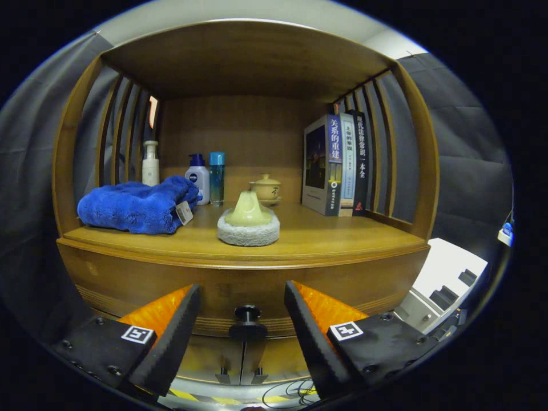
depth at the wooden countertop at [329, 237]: 252 mm.
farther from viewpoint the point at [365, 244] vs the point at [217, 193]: The point at [217, 193].
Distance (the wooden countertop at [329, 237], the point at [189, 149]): 460 mm.
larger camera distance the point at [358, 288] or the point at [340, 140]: The point at [340, 140].
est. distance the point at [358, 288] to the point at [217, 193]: 386 mm.
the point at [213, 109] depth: 471 mm.
